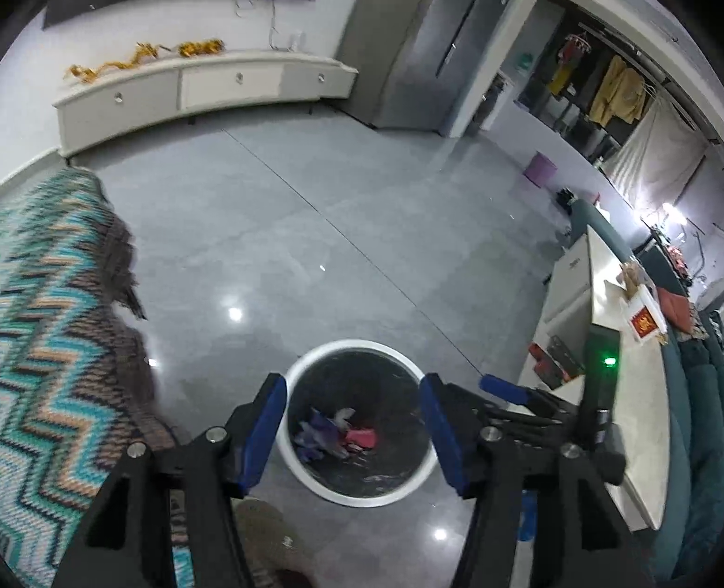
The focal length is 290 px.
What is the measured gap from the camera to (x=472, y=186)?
176.3 cm

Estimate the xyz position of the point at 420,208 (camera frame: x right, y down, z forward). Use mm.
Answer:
(276, -402, 1292)

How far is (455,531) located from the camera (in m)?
0.502

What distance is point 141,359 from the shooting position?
0.528 feet

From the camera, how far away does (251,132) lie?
1.274 metres

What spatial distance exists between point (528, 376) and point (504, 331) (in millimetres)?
308

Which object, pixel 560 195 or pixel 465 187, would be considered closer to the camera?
pixel 465 187

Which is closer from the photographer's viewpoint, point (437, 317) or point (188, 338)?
point (188, 338)

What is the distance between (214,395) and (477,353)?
2.568ft

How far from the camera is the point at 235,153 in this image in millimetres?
1111

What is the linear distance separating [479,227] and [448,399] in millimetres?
1507

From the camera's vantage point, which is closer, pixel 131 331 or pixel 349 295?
pixel 131 331

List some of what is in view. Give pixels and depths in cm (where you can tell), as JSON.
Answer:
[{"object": "white TV cabinet", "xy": [194, 92], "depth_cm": 96.9}, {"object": "round white-rimmed bin", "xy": [311, 475], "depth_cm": 30.7}, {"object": "white coffee table", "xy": [638, 409]}, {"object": "pink packet", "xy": [361, 438], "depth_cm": 52.4}, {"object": "zigzag cloth", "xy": [45, 344]}, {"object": "purple wrapper", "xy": [318, 433], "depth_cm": 50.1}]

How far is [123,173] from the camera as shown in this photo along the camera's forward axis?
82.5cm

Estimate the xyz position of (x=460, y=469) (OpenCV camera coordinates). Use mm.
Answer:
(28, 48, 65)

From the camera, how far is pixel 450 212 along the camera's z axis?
1387 millimetres

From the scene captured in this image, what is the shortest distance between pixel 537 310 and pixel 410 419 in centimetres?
105.8

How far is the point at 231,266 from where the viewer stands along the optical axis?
2.472 feet
